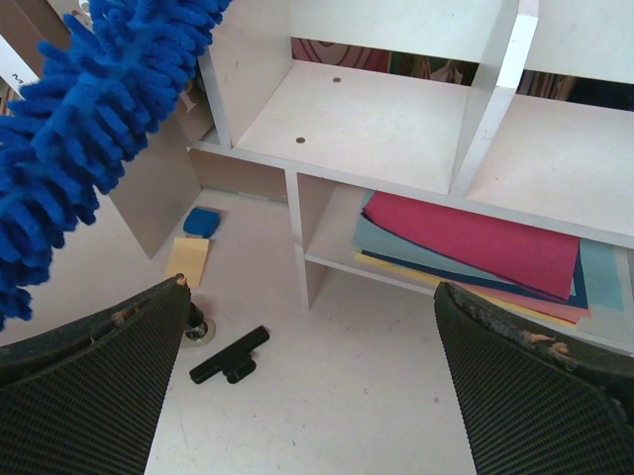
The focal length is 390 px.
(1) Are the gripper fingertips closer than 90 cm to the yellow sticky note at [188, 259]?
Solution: Yes.
